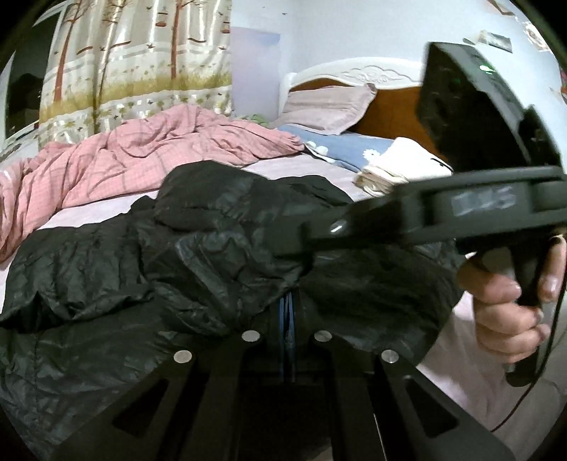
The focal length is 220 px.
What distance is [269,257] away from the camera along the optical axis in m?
0.110

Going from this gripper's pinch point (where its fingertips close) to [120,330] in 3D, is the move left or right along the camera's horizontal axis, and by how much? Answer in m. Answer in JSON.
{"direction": "left", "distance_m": 0.120}

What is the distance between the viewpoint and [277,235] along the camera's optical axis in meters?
0.106

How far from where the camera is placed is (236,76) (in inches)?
44.23

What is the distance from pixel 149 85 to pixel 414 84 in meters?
1.293

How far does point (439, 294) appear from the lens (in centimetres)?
15.3

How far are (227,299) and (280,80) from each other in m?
1.687

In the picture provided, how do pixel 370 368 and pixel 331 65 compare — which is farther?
pixel 331 65

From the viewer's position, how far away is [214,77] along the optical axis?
0.994 m

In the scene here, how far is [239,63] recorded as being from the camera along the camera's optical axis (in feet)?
3.542

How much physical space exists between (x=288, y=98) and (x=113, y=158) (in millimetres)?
1156

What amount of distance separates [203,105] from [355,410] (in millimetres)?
1379

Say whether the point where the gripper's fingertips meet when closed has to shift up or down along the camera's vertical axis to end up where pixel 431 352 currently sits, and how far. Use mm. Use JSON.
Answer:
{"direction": "down", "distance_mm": 70}

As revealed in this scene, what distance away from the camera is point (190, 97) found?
98.0 cm

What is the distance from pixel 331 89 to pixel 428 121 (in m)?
1.110

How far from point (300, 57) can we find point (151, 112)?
1074 millimetres

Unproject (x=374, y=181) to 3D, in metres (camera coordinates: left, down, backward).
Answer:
(-0.217, -0.131, -0.472)

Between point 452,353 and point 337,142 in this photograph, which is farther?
point 337,142

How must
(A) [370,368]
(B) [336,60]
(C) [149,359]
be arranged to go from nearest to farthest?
(A) [370,368] < (C) [149,359] < (B) [336,60]

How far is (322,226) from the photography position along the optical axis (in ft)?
0.306

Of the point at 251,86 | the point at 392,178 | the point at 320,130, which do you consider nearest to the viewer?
the point at 392,178

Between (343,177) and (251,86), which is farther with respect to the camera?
(251,86)

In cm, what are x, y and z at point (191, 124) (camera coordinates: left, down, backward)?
(34.2, -42.2, -69.1)

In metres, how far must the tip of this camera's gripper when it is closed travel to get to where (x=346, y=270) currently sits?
0.076

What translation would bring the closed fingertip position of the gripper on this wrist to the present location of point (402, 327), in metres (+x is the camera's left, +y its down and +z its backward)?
(-0.089, 0.032, -0.002)

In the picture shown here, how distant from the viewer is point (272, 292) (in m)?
0.107

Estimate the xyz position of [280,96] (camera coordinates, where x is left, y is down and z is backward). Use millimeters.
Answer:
(13, -1024, -1356)
